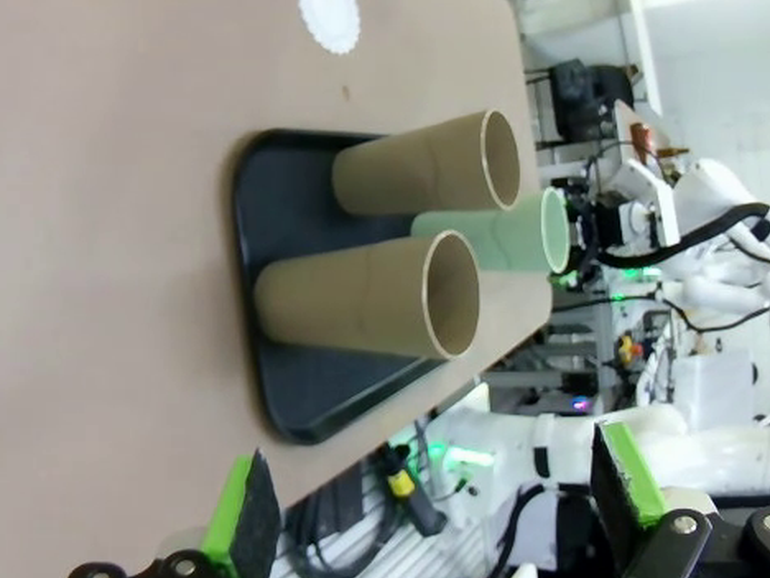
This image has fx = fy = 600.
If I want to set a napkin beside the green cup at [524, 237] on the side facing the tan cup at [398, 295], which side of the green cup at [524, 237] is that in the image, right or left? Answer: Left.
If someone pokes the left side of the green cup at [524, 237] from the camera's perspective, does it slide farther or closer with respect to the tan cup at [398, 295]? Answer: Farther.
